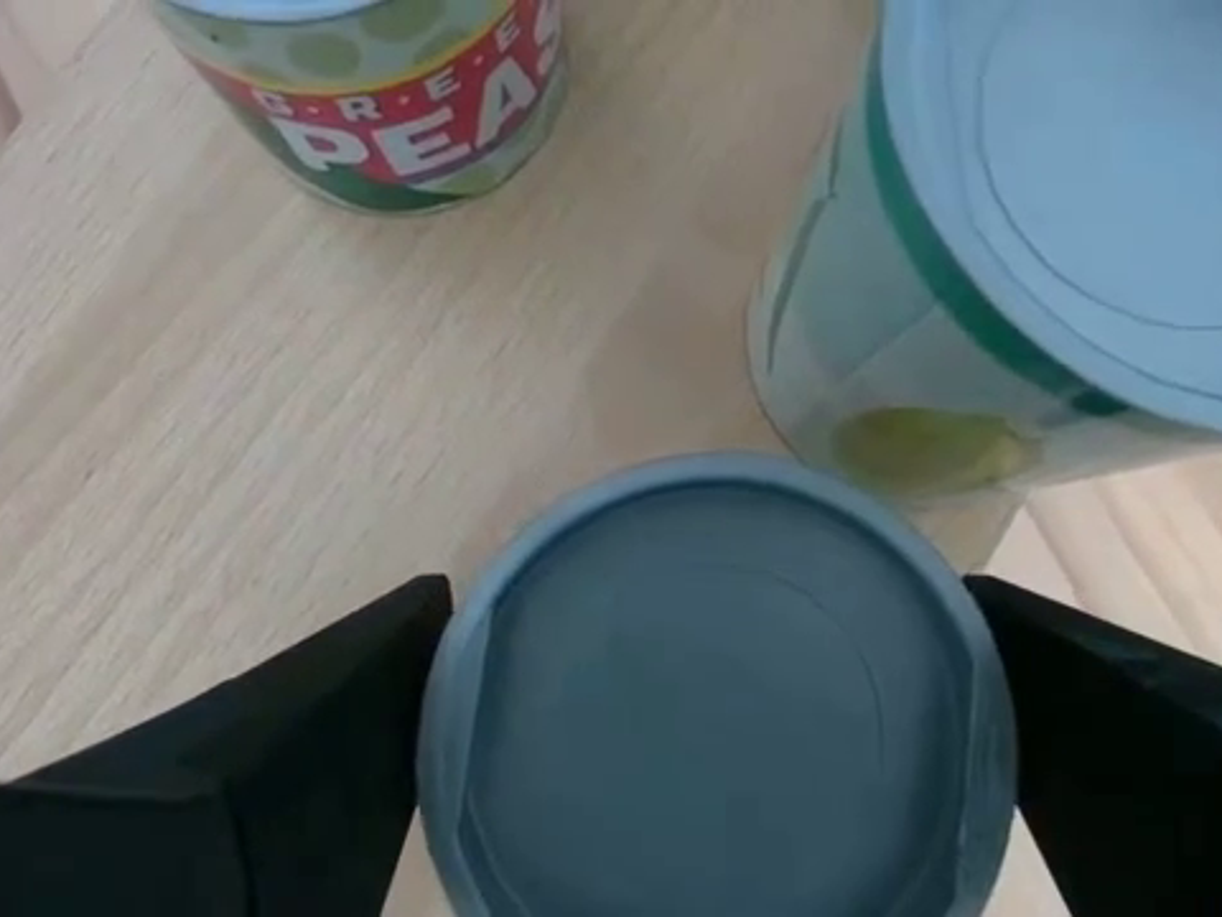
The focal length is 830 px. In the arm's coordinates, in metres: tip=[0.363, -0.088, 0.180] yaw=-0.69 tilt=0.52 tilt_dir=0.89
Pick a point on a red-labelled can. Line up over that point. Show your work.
Red-labelled can: pixel (378, 90)
Spot straight below the gripper: (717, 604)
Gap right in the picture ≈ -0.047 m
Gap up in the picture ≈ 0.071 m
Picture right, in the arm's axes = (cos(yaw), sin(yaw)) = (cos(-0.69), sin(-0.69)) = (0.771, -0.637)
Picture up, in the arm's axes = (-sin(yaw), cos(yaw)) = (0.637, 0.771)
Move = gap right × picture right + gap up × picture up = -0.047 × (0.771, -0.637) + 0.071 × (0.637, 0.771) = (0.009, 0.085) m
New position = tip + move = (0.363, -0.088) + (0.009, 0.085) = (0.372, -0.003) m
Length of the move = √(0.009² + 0.085²) = 0.085 m
Lined up before the move (within 0.02 m)? 0.085 ≥ 0.02, so no
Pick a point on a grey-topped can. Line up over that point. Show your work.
Grey-topped can: pixel (709, 686)
Spot straight below the gripper: (717, 604)
Gap right in the picture ≈ -0.002 m
Gap up in the picture ≈ -0.009 m
Picture right, in the arm's axes = (cos(yaw), sin(yaw)) = (cos(-0.69), sin(-0.69)) = (0.771, -0.637)
Picture up, in the arm's axes = (-sin(yaw), cos(yaw)) = (0.637, 0.771)
Move = gap right × picture right + gap up × picture up = -0.002 × (0.771, -0.637) + (-0.009) × (0.637, 0.771) = (-0.007, -0.006) m
New position = tip + move = (0.363, -0.088) + (-0.007, -0.006) = (0.356, -0.094) m
Length of the move = √((-0.007)² + (-0.006)²) = 0.009 m
Lined up before the move (within 0.02 m)? 0.009 < 0.02, so yes
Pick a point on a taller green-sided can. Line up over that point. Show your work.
Taller green-sided can: pixel (1103, 243)
Spot straight below the gripper: (717, 604)
Gap right in the picture ≈ 0.032 m
Gap up in the picture ≈ 0.032 m
Picture right, in the arm's axes = (cos(yaw), sin(yaw)) = (cos(-0.69), sin(-0.69)) = (0.771, -0.637)
Picture up, in the arm's axes = (-sin(yaw), cos(yaw)) = (0.637, 0.771)
Move = gap right × picture right + gap up × picture up = 0.032 × (0.771, -0.637) + 0.032 × (0.637, 0.771) = (0.045, 0.004) m
New position = tip + move = (0.363, -0.088) + (0.045, 0.004) = (0.408, -0.084) m
Length of the move = √(0.045² + 0.004²) = 0.045 m
Lined up before the move (within 0.02 m)? 0.045 ≥ 0.02, so no
